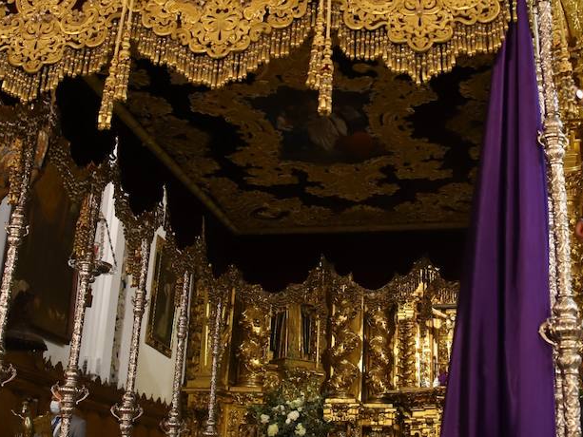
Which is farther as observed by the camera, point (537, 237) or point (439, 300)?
point (439, 300)

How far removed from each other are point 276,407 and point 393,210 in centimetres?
238

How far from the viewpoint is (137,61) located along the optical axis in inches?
201

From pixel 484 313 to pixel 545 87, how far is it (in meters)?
1.05

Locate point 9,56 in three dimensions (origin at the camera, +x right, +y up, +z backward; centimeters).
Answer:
(-146, 85, -467)

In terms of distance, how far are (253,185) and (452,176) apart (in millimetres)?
1580

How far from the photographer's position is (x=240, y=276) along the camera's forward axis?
26.1 feet

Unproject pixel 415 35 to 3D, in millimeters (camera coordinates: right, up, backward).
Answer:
(591, 875, -4062)

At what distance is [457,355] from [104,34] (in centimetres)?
240

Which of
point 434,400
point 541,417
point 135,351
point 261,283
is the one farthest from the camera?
point 434,400

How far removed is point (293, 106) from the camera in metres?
5.57

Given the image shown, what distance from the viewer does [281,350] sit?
10.8 metres

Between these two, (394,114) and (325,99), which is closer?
(325,99)

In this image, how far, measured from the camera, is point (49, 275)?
9293mm

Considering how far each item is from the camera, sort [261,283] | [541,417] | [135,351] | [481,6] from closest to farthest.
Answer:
[541,417] → [481,6] → [135,351] → [261,283]

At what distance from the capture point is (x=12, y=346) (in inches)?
327

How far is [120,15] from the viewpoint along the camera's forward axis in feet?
14.7

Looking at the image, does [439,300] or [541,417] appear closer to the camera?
[541,417]

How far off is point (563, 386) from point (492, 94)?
4.64ft

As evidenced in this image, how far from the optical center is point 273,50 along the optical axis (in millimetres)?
4279

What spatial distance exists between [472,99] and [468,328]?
202 centimetres

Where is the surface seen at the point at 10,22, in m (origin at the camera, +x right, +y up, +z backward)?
(-1.48, 1.05, -4.74)

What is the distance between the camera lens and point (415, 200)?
23.4 feet
